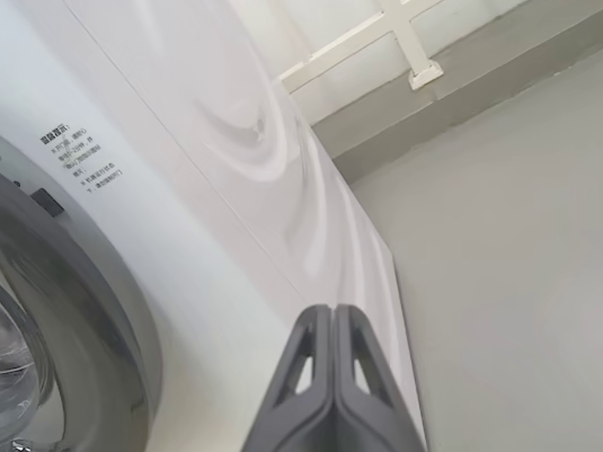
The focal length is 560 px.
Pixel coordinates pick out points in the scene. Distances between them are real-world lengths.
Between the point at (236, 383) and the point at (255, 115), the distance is 0.30 metres.
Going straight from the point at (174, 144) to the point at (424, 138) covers 0.93 metres.
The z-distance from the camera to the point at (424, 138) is 1.26 metres.
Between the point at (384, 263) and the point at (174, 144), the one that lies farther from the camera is the point at (384, 263).
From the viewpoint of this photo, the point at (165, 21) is 0.51 metres away.
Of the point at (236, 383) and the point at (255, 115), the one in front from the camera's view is the point at (236, 383).
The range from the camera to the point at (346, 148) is 1.27 metres.
